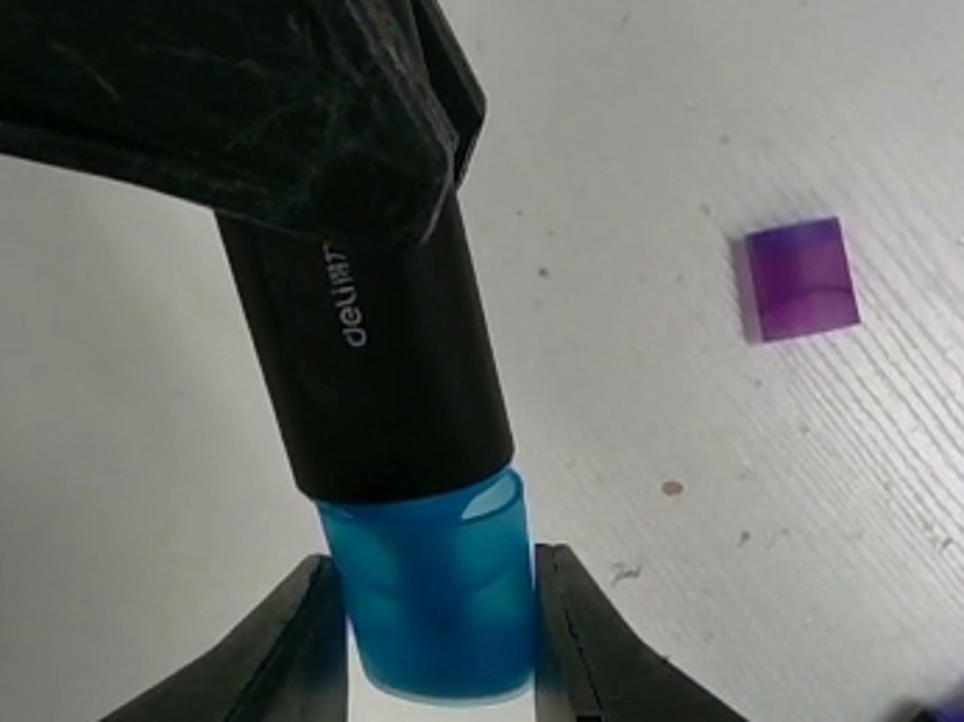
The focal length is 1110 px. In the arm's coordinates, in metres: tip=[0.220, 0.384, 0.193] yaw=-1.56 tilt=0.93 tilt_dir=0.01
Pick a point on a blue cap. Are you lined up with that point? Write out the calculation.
Blue cap: at (422, 561)
Spot straight below the gripper: (443, 571)
Gap right in the image ~ -0.002 m
Gap up in the image ~ 0.002 m
Image right, in the arm's axes = (cos(yaw), sin(yaw)) = (cos(-1.56), sin(-1.56)) = (0.011, -1.000)
Image up, in the arm's axes = (-sin(yaw), cos(yaw)) = (1.000, 0.011)
Move = gap right * image right + gap up * image up = -0.002 * (0.011, -1.000) + 0.002 * (1.000, 0.011) = (0.002, 0.002) m
Target = tip + move = (0.220, 0.384) + (0.002, 0.002) = (0.222, 0.386) m
Length of the move = sqrt(0.002**2 + 0.002**2) = 0.003 m
Lined up (within 0.02 m)? 0.003 < 0.02, so yes
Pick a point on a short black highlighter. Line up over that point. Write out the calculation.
Short black highlighter: at (380, 352)
Spot straight below the gripper: (443, 571)
Gap right in the image ~ -0.006 m
Gap up in the image ~ 0.026 m
Image right, in the arm's axes = (cos(yaw), sin(yaw)) = (cos(-1.56), sin(-1.56)) = (0.011, -1.000)
Image up, in the arm's axes = (-sin(yaw), cos(yaw)) = (1.000, 0.011)
Move = gap right * image right + gap up * image up = -0.006 * (0.011, -1.000) + 0.026 * (1.000, 0.011) = (0.026, 0.006) m
Target = tip + move = (0.220, 0.384) + (0.026, 0.006) = (0.246, 0.390) m
Length of the move = sqrt(0.026**2 + 0.006**2) = 0.027 m
Lined up already (within 0.02 m)? 0.027 >= 0.02, so no
